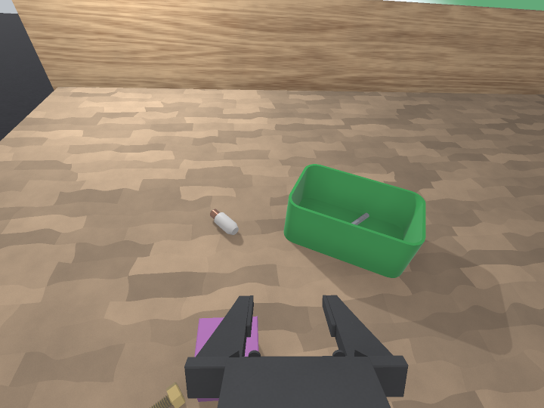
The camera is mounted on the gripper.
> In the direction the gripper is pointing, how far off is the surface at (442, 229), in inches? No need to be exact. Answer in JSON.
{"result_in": 8}
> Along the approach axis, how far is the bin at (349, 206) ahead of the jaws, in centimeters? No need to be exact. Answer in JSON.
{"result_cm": 23}
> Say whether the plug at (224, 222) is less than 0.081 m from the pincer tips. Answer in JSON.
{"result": false}
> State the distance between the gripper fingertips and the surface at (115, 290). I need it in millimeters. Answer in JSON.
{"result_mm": 214}
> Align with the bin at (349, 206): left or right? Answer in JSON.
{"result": "right"}
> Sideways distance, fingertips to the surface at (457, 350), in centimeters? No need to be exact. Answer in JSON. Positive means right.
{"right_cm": 17}
